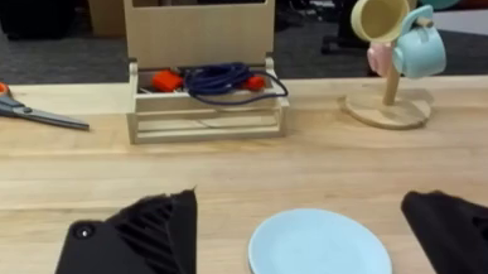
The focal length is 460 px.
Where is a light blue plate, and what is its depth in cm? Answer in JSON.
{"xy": [320, 263], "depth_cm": 37.8}
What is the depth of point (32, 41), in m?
2.629
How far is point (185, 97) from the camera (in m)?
0.533
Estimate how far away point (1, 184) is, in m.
0.478
